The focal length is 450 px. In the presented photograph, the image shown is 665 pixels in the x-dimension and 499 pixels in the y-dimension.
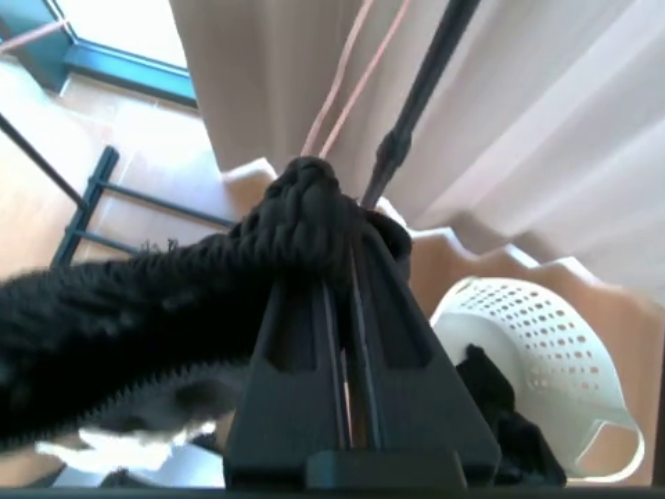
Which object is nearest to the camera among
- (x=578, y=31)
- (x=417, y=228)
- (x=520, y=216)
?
(x=578, y=31)

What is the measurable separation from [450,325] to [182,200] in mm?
865

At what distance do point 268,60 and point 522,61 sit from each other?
1.378ft

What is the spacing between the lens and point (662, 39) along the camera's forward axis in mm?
592

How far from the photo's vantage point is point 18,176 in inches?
51.39

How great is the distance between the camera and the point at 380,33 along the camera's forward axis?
2.287 ft

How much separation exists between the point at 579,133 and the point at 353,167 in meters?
0.489

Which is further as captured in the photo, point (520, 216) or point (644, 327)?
point (644, 327)

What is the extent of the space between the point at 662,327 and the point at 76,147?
184.7 cm

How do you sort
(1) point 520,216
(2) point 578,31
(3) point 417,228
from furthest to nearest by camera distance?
1. (3) point 417,228
2. (1) point 520,216
3. (2) point 578,31

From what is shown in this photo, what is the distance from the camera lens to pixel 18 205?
1.278m

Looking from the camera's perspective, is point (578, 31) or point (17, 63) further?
point (17, 63)

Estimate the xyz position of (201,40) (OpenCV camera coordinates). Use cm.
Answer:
(-24.2, -38.5, 81.0)

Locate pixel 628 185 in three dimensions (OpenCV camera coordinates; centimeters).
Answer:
(53.5, -11.7, 85.5)

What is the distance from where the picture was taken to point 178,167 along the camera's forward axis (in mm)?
1355

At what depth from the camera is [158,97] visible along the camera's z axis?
4.586ft

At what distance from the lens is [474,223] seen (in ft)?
4.068

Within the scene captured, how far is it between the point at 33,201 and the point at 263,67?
0.918 m

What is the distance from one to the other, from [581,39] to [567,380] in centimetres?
81.3

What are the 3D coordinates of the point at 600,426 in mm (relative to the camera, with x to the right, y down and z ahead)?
(560, 371, 983)

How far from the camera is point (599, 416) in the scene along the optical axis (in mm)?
998

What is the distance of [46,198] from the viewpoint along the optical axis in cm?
129.5

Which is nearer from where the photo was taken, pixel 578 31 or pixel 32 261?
pixel 578 31
